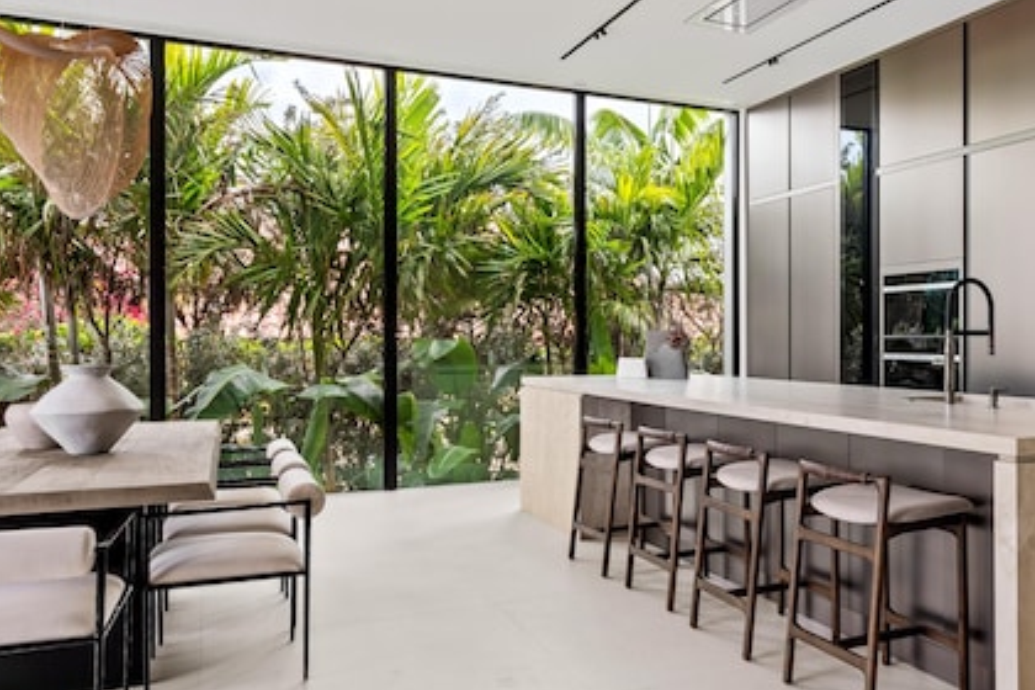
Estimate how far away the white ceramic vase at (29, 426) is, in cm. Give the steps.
Endpoints: (13, 402), (38, 450)
Real span ≈ 18.6 cm
Span in the image = √((38 - 13)² + (450 - 402)²) = 54 px
Focal length ≈ 920 px
Depth = focal length · real span / span in the image = 920 · 18.6 / 54 = 316.9 cm
